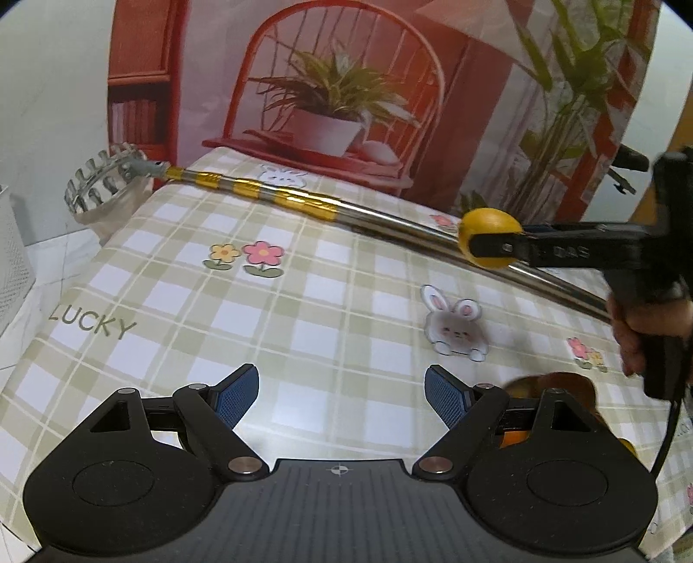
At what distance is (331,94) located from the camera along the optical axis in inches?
21.89

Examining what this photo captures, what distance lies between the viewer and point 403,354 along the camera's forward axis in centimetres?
27.0

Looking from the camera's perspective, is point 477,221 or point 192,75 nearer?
point 477,221

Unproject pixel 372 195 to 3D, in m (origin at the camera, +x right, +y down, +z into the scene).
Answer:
(0.052, -0.152, 0.490)

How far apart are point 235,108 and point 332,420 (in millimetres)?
630

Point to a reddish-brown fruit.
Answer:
(559, 383)

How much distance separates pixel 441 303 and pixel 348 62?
495mm

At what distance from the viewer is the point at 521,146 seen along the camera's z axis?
0.596m

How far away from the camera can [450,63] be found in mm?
492

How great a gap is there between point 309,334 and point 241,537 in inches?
8.77

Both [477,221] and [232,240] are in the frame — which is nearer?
[477,221]

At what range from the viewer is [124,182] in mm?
375

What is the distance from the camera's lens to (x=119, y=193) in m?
0.372

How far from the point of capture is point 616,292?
176mm

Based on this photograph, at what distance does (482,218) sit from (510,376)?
15.7cm

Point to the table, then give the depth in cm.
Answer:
(260, 312), 26.5 cm

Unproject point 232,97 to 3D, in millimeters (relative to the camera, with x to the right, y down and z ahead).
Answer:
(-221, -402, 553)

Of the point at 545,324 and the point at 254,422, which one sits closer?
the point at 254,422

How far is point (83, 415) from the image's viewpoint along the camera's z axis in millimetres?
155
